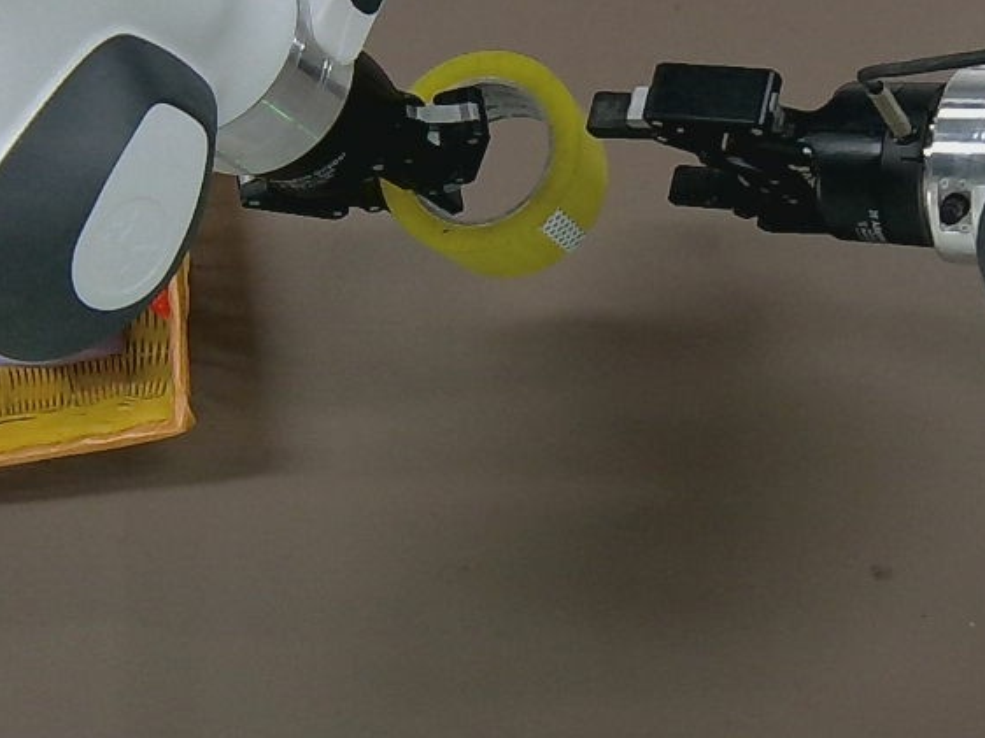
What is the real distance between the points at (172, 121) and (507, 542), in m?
0.51
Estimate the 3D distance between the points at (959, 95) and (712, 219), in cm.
35.6
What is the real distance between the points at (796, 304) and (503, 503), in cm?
24.9
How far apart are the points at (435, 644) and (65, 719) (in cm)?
25.2
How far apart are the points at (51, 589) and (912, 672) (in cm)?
59.7
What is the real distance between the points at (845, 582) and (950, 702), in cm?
10.9
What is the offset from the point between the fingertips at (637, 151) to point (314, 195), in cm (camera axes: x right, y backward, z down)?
-14.3, 8.6, 3.1
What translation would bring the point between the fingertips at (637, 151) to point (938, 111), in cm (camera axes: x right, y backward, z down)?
13.1, 11.6, -0.2
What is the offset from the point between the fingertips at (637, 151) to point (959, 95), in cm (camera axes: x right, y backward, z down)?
14.0, 11.6, -0.9
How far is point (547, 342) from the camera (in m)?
0.85
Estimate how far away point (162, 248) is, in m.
0.40
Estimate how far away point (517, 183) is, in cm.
86.2
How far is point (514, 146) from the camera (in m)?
0.86
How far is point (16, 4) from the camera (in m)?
0.34
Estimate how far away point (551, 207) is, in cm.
60.9
